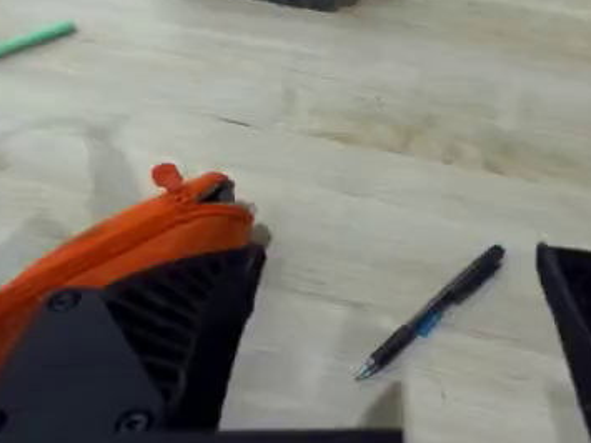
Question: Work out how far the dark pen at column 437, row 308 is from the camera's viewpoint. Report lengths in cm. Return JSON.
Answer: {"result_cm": 43.5}

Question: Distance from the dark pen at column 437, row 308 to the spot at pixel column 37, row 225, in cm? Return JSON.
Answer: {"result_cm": 32.6}

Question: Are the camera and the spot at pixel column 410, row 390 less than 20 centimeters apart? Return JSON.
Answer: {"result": false}

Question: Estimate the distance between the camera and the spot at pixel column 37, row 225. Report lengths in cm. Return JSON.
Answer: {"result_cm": 52.9}

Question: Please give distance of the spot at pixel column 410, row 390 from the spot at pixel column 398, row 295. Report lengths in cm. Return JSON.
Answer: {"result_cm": 6.9}

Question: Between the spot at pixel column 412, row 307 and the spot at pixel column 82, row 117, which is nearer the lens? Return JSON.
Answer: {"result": "spot at pixel column 412, row 307"}

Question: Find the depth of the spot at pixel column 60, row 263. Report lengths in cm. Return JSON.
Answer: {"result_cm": 39.9}

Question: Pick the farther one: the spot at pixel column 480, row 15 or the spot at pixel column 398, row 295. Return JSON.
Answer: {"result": "spot at pixel column 480, row 15"}

